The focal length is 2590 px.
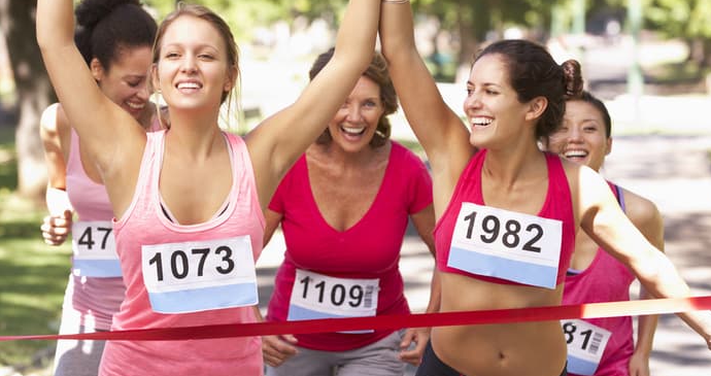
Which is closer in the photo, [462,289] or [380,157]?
[462,289]

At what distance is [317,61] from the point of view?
900cm

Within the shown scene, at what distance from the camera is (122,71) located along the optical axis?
8793 millimetres

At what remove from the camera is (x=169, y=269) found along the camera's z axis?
259 inches

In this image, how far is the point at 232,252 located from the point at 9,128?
60417 millimetres

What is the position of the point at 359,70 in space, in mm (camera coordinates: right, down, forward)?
(10, -323, 7118)

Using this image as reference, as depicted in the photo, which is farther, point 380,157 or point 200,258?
point 380,157

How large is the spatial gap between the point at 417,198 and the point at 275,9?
121 feet

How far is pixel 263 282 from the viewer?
74.0 ft

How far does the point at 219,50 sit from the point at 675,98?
2812 inches

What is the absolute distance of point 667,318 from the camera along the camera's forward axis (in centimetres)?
2052

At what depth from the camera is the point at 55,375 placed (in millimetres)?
8574

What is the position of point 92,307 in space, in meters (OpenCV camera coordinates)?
(-0.88, 0.40, 8.70)

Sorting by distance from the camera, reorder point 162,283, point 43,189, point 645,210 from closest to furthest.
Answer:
point 162,283 < point 645,210 < point 43,189

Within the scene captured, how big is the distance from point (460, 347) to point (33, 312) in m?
12.6

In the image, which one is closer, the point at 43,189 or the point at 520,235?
the point at 520,235

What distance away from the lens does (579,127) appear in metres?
9.40

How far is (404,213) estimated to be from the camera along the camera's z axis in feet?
29.5

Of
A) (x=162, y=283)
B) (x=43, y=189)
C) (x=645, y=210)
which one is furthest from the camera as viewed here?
(x=43, y=189)

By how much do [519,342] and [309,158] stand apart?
1778mm

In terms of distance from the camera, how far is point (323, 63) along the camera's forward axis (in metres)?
8.83

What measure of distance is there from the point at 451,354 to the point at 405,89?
82 cm

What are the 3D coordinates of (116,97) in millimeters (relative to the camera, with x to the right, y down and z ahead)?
(-812, -309, 8815)
